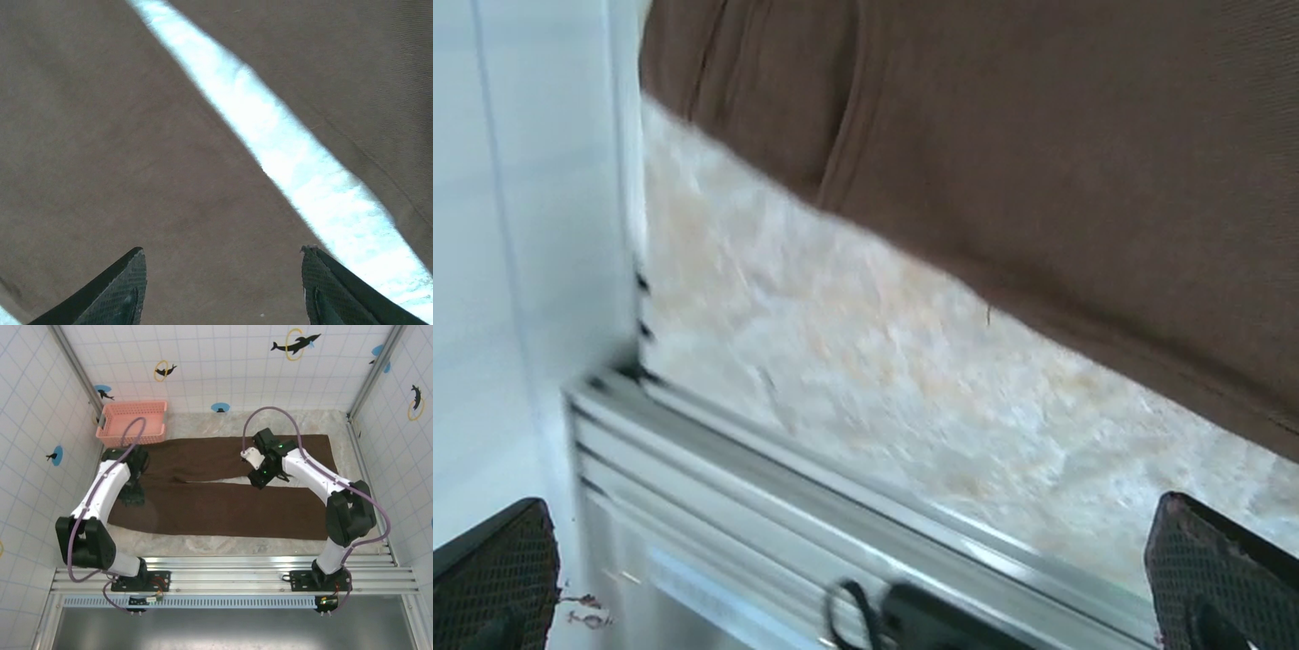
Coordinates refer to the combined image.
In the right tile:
Compute the depth of the rail at column 808, row 537 in camera coordinates.
0.340 meters
For my depth test, please say which of the brown cloth at column 1064, row 112 and pixel column 496, row 512 is the farther object.
pixel column 496, row 512
the depth at pixel column 481, row 478?
0.356 meters
how far apart the brown cloth at column 1064, row 112 and the rail at column 808, row 537
0.240 meters
Need depth of pixel column 536, row 403 from the camera.
0.373 meters
